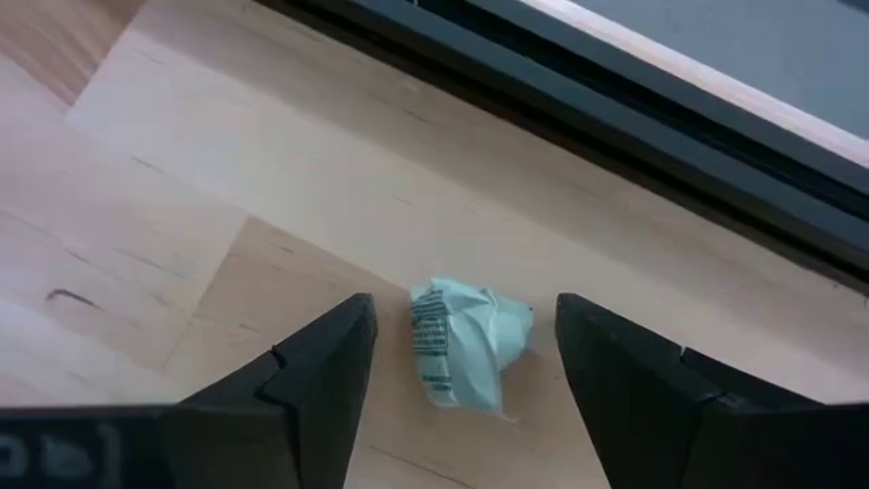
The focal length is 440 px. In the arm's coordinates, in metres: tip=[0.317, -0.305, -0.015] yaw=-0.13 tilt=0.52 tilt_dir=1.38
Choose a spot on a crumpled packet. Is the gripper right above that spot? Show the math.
Crumpled packet: pixel (467, 349)
Where the gripper would land: (473, 317)
Gap right in the picture ≈ -0.004 m
Gap up in the picture ≈ -0.007 m
Picture right, in the arm's axes = (cos(yaw), sin(yaw)) = (cos(-0.13), sin(-0.13)) = (0.992, -0.130)
Picture up, in the arm's axes = (-sin(yaw), cos(yaw)) = (0.130, 0.992)
Move = gap right × picture right + gap up × picture up = -0.004 × (0.992, -0.130) + (-0.007) × (0.130, 0.992) = (-0.005, -0.006) m
New position = tip + move = (0.317, -0.305) + (-0.005, -0.006) = (0.312, -0.311) m
Length of the move = √((-0.005)² + (-0.006)²) = 0.008 m
Lined up (within 0.02 m)? 0.008 < 0.02, so yes
